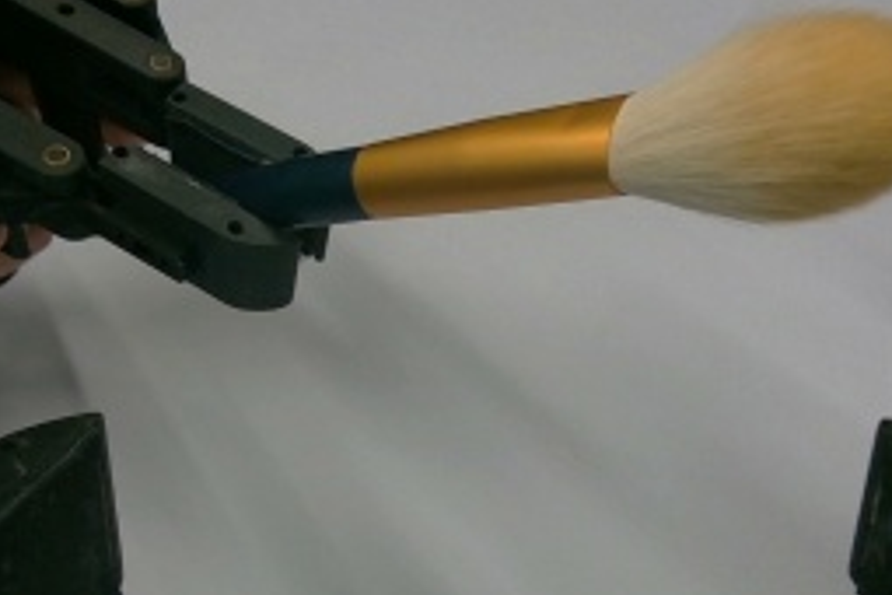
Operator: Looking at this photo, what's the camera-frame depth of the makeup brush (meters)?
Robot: Approximately 0.081 metres.
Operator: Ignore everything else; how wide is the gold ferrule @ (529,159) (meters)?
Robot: Just about 0.013 metres.
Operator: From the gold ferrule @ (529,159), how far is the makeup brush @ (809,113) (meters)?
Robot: 0.036 metres or so.
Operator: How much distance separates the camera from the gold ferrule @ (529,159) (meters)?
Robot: The gold ferrule @ (529,159) sits about 0.106 metres away.
